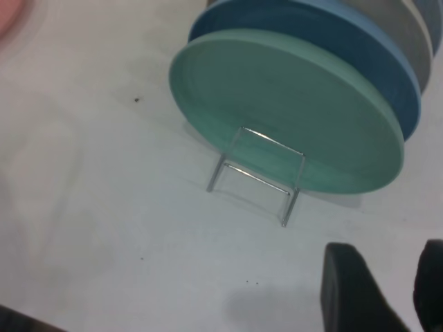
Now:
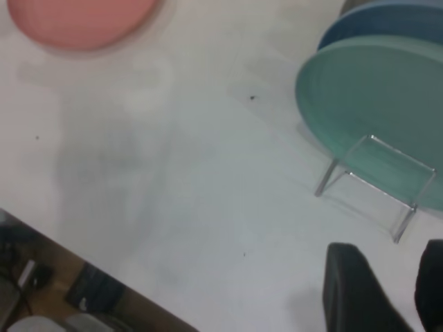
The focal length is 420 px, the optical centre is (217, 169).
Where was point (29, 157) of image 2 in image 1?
out of view
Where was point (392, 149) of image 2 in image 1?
[269, 138]
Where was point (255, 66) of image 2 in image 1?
[135, 68]
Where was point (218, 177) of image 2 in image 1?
[107, 184]
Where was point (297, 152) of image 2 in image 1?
[186, 150]
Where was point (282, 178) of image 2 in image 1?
[173, 177]
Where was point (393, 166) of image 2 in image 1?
[273, 154]
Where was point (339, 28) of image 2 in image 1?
[202, 23]
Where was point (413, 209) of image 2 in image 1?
[296, 193]
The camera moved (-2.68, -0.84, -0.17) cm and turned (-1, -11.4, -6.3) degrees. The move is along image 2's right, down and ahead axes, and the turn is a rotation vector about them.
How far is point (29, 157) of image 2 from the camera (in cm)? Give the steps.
In image 1: out of view, so can't triangulate
Estimated depth: about 49.4 cm
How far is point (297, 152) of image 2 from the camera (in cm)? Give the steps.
In image 1: (186, 150)
Lens distortion: small
Without the rotation = (186, 150) rotated by (1, 11.4, 6.3) degrees = (272, 144)
Parallax in x = 272 - 297 = -25 px
Pixels from centre = 272 - 217 = 55 px
Depth = (focal length * move right - pixels from centre * move ahead) / parallax = (420 * (-2.68) - 55 * (-0.17)) / (-25) = (-1125.6 - (-9.35)) / (-25) = -1116.25 / (-25) = 44.6 cm
